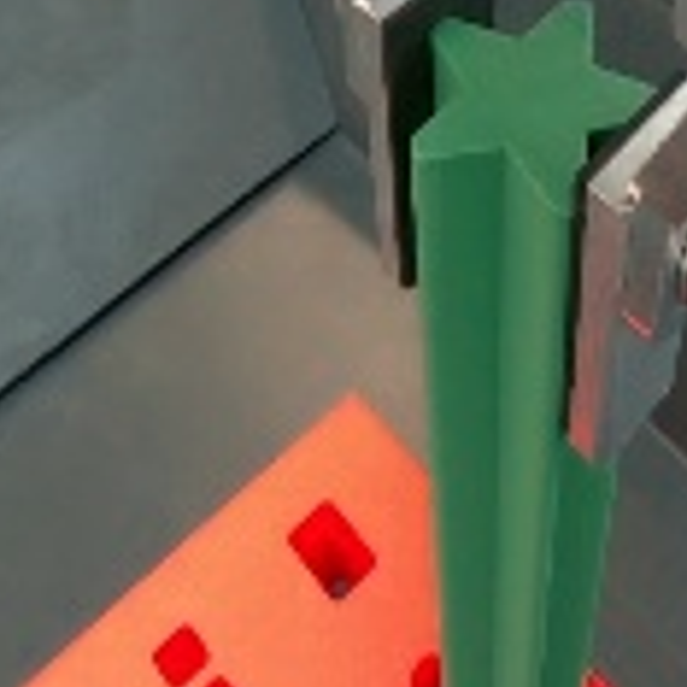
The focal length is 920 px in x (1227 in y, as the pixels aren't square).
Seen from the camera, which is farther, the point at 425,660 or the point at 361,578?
the point at 361,578

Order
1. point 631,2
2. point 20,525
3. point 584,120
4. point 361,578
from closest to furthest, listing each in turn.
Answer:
point 584,120 < point 631,2 < point 361,578 < point 20,525

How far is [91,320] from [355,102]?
18.6 cm

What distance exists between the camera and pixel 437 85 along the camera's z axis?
14.5cm

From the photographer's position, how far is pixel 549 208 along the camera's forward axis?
12.1 cm

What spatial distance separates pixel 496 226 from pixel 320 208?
44.6 cm

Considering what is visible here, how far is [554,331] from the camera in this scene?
130mm

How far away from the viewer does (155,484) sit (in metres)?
0.48

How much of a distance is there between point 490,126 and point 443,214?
0.037ft

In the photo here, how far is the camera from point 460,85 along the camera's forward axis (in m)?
0.14

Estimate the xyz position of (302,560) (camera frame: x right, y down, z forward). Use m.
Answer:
(-0.018, 0.073, 0.411)

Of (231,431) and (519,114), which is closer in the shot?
(519,114)

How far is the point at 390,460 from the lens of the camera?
415 millimetres

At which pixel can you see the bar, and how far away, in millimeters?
[513,460], 156 millimeters

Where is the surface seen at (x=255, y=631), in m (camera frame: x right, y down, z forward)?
(-0.036, 0.090, 0.380)

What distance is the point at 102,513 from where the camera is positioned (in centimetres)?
48.0

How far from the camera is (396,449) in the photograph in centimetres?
41.8

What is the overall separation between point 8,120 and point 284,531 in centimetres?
24.7
